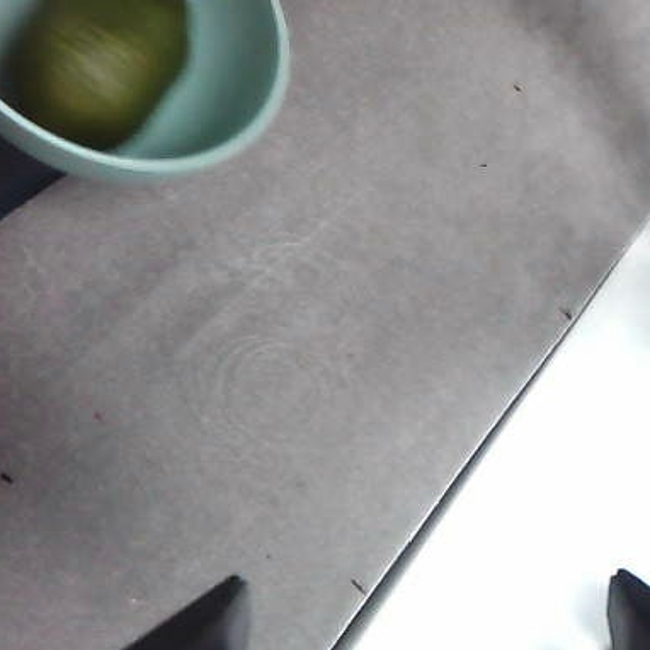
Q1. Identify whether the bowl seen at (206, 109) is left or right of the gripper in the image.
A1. left

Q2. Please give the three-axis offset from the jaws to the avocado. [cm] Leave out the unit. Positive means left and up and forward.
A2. [13.7, 9.2, 24.2]

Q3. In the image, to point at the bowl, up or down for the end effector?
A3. up

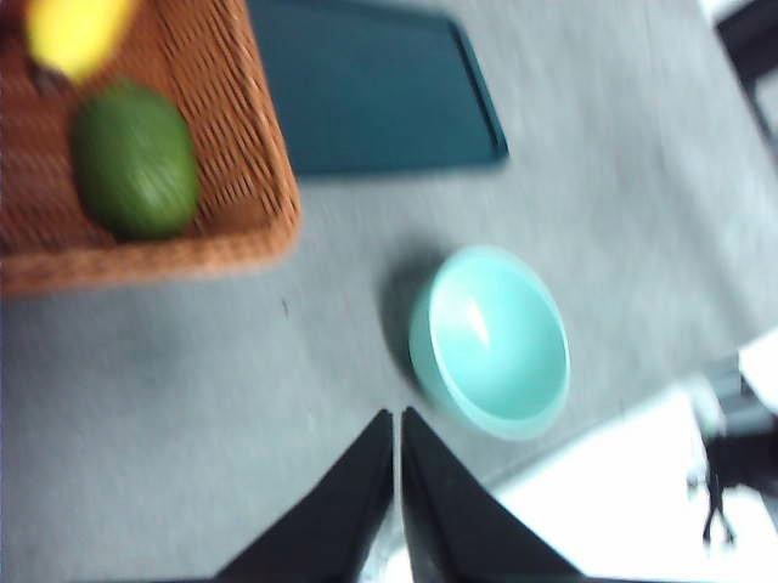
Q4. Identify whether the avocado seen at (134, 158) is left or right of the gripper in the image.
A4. left

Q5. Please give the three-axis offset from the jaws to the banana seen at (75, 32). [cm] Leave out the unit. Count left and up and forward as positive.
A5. [16.0, 9.6, 19.5]

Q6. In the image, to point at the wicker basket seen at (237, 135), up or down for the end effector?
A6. up

